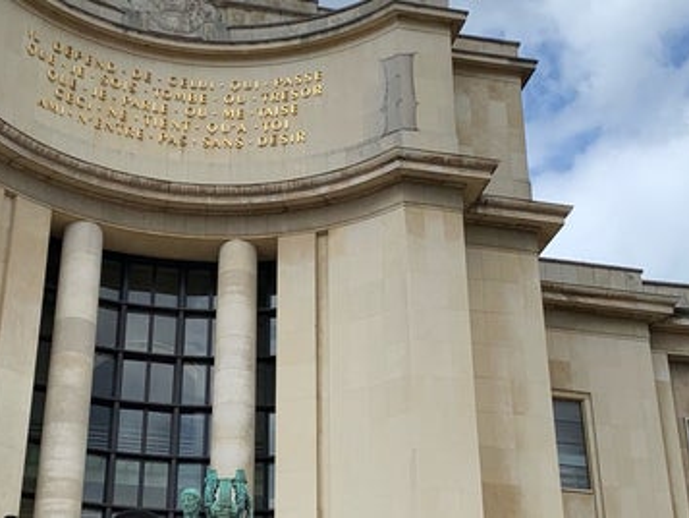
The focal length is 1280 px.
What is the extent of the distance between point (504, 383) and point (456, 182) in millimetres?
4366

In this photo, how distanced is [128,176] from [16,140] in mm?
2669

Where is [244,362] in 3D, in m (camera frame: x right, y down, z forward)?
(-2.10, 2.16, 26.81)

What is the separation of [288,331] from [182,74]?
23.8 ft

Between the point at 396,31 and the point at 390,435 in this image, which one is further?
the point at 396,31

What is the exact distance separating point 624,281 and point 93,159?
1375 cm

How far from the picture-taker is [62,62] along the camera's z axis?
28.8 metres

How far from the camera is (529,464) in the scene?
87.1 feet

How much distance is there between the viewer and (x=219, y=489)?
20429mm

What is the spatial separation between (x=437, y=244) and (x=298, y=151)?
4.55 metres

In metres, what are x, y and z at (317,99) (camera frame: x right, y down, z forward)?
(-0.64, -3.73, 30.10)

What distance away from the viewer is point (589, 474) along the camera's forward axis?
1152 inches

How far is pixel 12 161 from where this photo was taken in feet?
86.6

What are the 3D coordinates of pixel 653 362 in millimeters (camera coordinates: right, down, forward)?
(7539, 2527, 31945)

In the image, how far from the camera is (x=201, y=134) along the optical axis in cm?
2975

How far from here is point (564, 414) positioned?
98.2 ft

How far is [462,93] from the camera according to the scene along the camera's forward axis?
103 feet

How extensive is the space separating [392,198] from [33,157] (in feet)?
25.0

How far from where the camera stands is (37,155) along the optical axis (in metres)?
26.4
